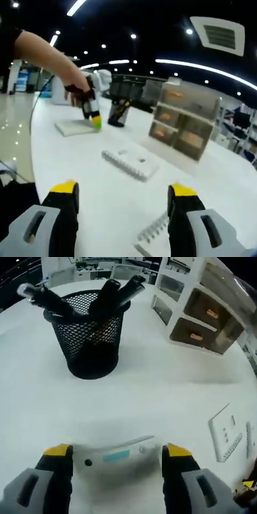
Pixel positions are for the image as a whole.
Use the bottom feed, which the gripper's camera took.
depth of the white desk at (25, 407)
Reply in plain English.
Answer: It's 11.2 cm away.
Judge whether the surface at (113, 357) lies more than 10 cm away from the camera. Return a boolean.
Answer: true
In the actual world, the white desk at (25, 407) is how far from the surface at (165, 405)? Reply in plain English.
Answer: Around 20.7 cm, point to point.
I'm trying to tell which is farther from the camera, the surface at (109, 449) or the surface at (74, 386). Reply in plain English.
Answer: The surface at (74, 386), it's more distant.
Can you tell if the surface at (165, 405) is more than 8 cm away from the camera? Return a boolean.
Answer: true
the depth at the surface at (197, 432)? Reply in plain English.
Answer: Looks like 14.0 cm.
